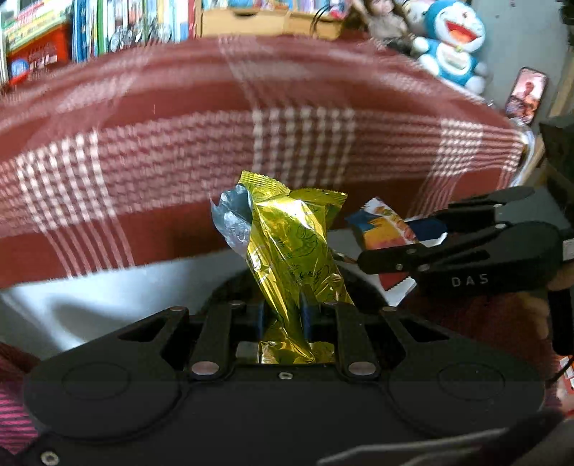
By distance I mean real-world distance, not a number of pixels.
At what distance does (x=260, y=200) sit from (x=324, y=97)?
14.6 cm

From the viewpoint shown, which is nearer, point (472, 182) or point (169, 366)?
point (169, 366)

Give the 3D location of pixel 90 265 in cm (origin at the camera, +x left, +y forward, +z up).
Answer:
(20.3, 22.3, -4.1)

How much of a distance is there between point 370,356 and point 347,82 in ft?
0.968

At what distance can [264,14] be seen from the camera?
1.867 ft

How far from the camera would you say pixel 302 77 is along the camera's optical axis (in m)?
0.267

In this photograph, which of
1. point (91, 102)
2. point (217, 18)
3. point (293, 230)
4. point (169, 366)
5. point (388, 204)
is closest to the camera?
point (169, 366)

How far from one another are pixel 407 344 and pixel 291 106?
0.190 metres

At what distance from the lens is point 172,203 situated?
0.216 metres

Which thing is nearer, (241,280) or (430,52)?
(241,280)

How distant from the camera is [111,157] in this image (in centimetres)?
16.9

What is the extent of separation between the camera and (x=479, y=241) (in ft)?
0.362

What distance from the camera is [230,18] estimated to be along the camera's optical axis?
0.549m

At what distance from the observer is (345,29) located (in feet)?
2.045

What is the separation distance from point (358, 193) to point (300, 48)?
36.4 centimetres

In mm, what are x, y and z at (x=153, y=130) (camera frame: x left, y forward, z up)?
(98, 173, 72)

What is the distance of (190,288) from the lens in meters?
0.367

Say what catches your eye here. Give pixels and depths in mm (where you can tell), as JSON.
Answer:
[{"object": "phone", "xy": [527, 93]}, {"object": "blue plush toy", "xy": [452, 42], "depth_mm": 436}, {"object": "crumpled gold foil wrapper", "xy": [290, 250], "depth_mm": 131}]
